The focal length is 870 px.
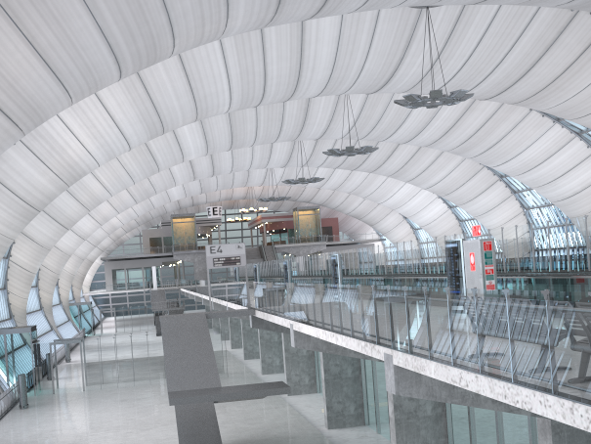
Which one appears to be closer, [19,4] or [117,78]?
[19,4]

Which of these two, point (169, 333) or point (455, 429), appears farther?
point (169, 333)

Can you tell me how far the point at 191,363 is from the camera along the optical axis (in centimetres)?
2848

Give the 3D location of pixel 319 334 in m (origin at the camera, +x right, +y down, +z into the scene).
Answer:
(0.58, 2.69, 20.49)

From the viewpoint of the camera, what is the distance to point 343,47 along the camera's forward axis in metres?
46.7

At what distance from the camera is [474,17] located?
151 feet

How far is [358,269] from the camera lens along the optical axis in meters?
42.0

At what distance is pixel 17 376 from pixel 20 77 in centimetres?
2792

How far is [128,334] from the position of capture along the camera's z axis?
54750 mm

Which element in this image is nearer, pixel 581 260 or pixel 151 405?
pixel 581 260

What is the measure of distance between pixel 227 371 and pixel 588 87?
2758 centimetres

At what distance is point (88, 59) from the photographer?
29.2 meters

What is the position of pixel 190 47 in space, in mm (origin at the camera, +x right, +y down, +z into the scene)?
(-4000, -6666, 33645)

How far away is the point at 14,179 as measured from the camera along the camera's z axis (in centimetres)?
4467

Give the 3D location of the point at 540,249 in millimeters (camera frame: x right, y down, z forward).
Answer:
(6419, 732, 22562)

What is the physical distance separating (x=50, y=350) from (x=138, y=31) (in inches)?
1094

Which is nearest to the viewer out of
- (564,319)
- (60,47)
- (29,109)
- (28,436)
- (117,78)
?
(564,319)

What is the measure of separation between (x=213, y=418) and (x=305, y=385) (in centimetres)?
1408

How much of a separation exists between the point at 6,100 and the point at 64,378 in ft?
114

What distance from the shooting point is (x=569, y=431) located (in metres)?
14.8

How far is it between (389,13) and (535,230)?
24.7 m

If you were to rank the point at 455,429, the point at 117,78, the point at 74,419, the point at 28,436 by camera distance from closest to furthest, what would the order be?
the point at 455,429
the point at 117,78
the point at 28,436
the point at 74,419

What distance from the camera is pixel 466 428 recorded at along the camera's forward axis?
76.7 ft
